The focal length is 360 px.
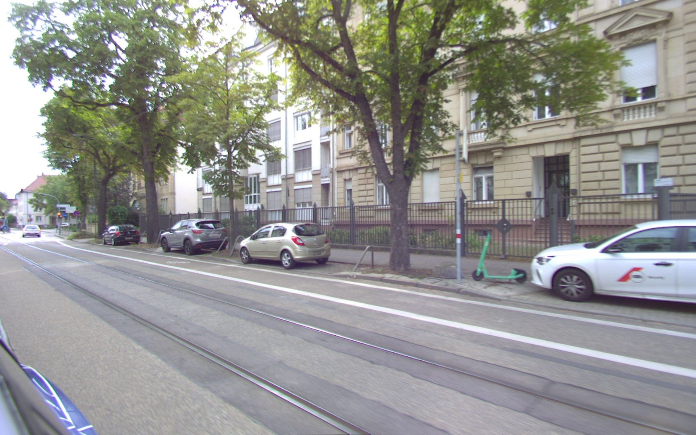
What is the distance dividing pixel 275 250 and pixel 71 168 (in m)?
33.8

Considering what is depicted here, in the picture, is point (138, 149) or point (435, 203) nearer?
point (435, 203)

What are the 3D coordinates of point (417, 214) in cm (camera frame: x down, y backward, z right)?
(-8, -2084, 431)

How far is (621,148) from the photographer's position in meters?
14.4

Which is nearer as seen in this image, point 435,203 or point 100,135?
point 435,203

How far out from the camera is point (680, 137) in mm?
13131

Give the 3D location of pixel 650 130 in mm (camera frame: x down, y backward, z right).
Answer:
(-3147, -13668, 11640)

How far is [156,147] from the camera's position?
77.3 ft

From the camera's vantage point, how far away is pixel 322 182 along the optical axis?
26.3 meters

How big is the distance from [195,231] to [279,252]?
22.0 feet

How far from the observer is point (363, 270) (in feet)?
34.4

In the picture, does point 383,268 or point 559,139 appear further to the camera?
point 559,139

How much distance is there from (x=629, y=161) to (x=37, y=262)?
23.5 metres

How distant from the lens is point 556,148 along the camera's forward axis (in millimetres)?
16021

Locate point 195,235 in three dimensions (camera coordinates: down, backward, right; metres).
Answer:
(0.87, -16.49, -6.73)

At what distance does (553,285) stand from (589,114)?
384 cm

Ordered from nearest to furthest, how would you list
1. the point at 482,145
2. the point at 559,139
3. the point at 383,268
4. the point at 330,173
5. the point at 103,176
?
the point at 383,268 → the point at 559,139 → the point at 482,145 → the point at 330,173 → the point at 103,176

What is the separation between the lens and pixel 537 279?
300 inches

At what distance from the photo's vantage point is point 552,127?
16160 millimetres

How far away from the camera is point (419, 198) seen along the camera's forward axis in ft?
68.1

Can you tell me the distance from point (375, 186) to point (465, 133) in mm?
14727

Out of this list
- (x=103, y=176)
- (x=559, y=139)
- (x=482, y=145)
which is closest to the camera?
(x=559, y=139)

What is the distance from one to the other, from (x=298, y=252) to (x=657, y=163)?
46.8ft
